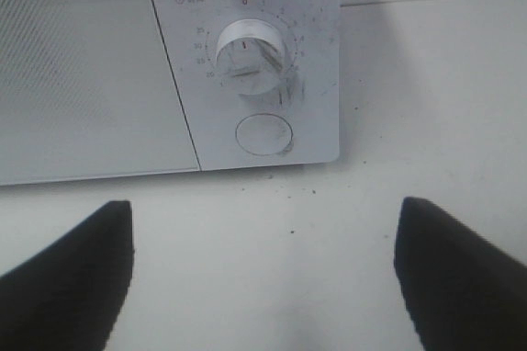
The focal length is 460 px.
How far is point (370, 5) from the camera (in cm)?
49.7
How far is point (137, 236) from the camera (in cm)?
29.7
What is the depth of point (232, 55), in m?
0.230
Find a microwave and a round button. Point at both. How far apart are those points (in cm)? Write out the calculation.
Microwave: pixel (147, 42), depth: about 24.7 cm
Round button: pixel (263, 134), depth: about 28.7 cm
Offset in the image plane: about 8.0 cm
Depth offset = 28.7 - 24.7 = 4.0 cm
Straight-line distance = sqrt(offset in the image plane^2 + depth offset^2) = sqrt(8.0^2 + 4.0^2) = 8.9 cm
